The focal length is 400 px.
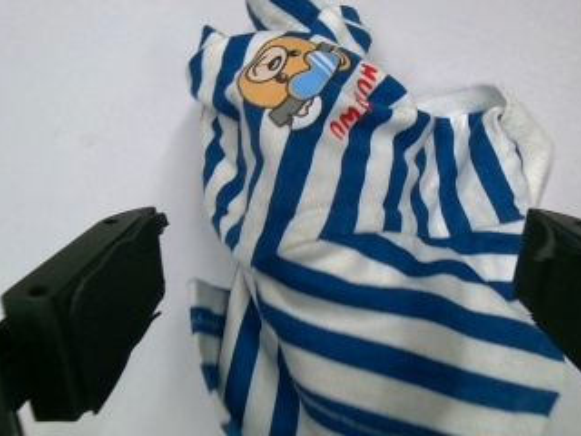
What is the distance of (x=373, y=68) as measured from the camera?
0.14m

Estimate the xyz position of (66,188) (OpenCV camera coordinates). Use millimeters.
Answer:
(-113, -15, 204)

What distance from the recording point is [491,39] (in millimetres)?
203

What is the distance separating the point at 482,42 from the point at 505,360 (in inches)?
6.49

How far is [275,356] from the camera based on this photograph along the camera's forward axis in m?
0.14

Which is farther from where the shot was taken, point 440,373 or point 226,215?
point 226,215

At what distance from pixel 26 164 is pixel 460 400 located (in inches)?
8.93

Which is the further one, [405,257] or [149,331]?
[149,331]

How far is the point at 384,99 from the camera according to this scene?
0.442 feet

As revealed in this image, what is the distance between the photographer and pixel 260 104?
0.13 m

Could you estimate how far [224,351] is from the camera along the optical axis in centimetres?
14.4

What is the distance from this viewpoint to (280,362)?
139mm

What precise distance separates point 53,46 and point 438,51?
0.711ft

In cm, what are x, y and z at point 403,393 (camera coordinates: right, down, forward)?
(3.3, 5.1, 11.2)

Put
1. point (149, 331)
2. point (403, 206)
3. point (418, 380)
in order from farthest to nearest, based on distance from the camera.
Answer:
point (149, 331) > point (403, 206) > point (418, 380)

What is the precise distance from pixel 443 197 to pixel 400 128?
37 millimetres

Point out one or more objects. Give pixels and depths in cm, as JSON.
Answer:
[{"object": "striped cloth", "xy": [378, 273], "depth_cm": 12.1}]

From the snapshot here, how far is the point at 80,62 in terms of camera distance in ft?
0.74
